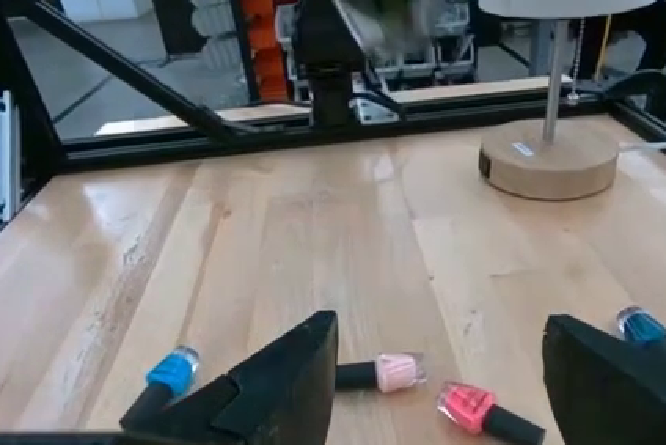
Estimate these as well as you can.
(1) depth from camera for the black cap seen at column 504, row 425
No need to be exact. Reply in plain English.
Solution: It's about 11 inches away.
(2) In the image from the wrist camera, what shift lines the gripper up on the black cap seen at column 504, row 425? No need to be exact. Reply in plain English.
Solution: That's 2 inches to the right and 5 inches down.
